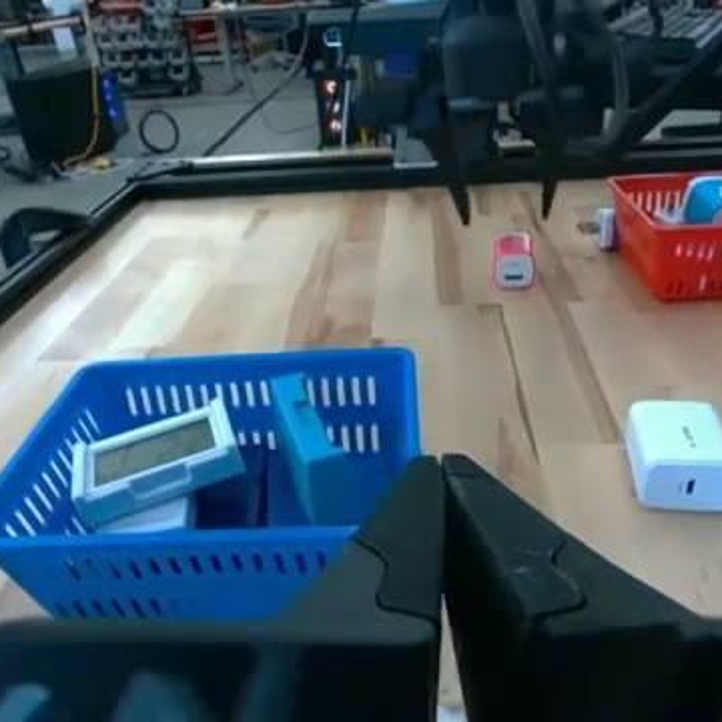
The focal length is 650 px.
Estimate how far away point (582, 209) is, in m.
0.59
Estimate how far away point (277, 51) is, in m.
4.89
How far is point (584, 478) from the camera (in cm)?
29.8
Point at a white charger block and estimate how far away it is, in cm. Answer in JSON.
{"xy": [684, 462], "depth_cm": 26.4}
